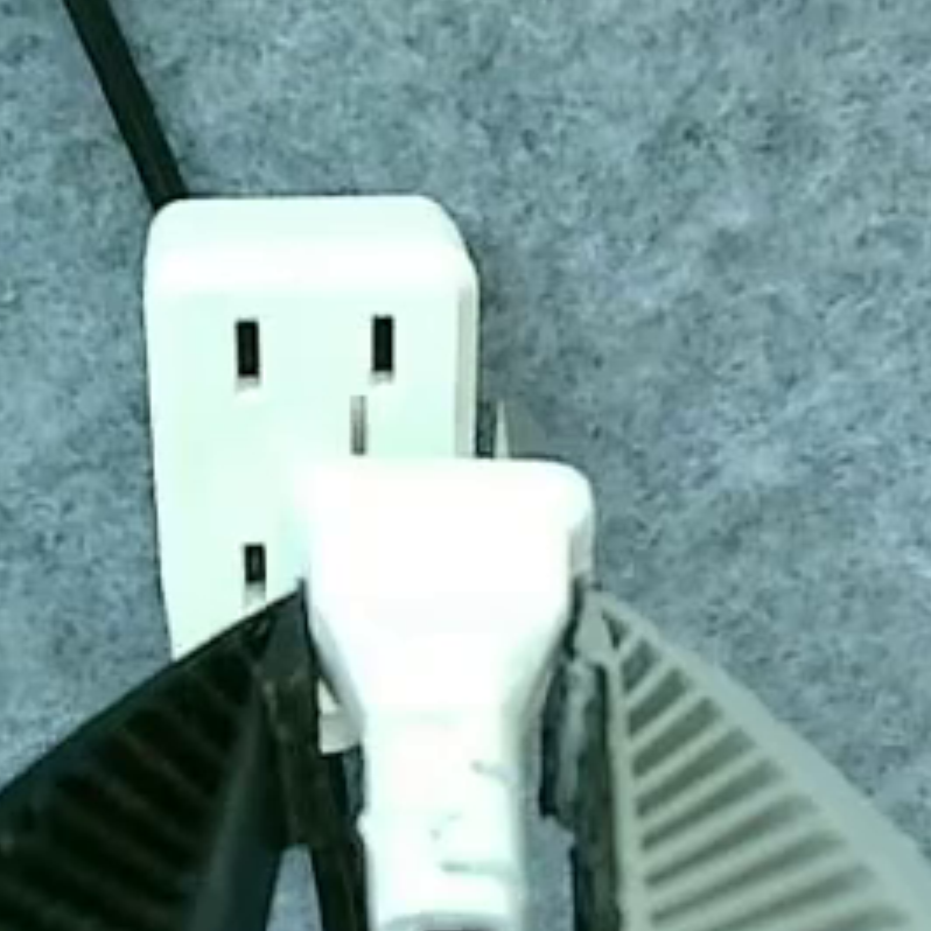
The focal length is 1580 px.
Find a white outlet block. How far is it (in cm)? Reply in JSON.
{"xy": [302, 355], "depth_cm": 14.3}
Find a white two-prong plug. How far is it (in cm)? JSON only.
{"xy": [446, 631], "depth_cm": 12.3}
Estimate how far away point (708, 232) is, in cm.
15.8
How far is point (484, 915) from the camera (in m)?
0.112
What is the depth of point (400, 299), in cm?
14.1
